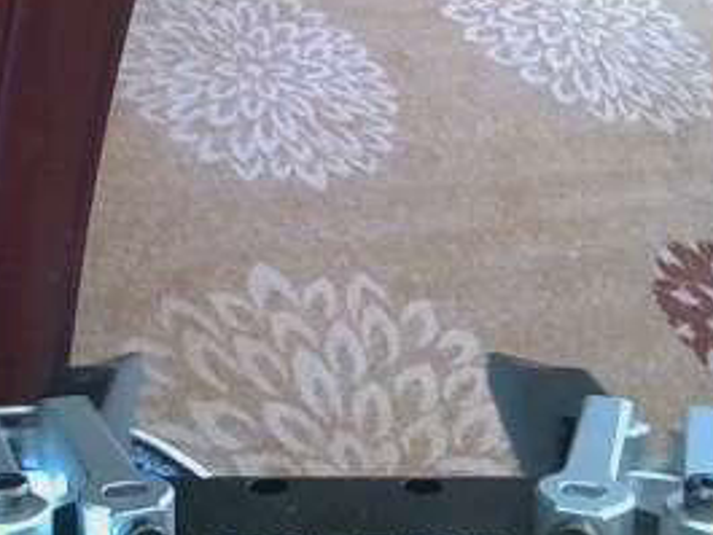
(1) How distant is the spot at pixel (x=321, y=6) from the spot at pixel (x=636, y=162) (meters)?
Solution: 0.41 m.
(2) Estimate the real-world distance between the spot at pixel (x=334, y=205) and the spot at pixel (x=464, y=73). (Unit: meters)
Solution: 0.33 m.
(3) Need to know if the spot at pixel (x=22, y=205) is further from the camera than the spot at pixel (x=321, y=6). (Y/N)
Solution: N.
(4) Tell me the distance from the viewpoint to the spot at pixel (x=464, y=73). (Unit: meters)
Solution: 1.25 m.
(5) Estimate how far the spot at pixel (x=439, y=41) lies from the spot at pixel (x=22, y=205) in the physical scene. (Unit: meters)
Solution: 0.85 m.
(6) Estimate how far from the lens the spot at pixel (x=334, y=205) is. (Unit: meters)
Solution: 1.01 m.
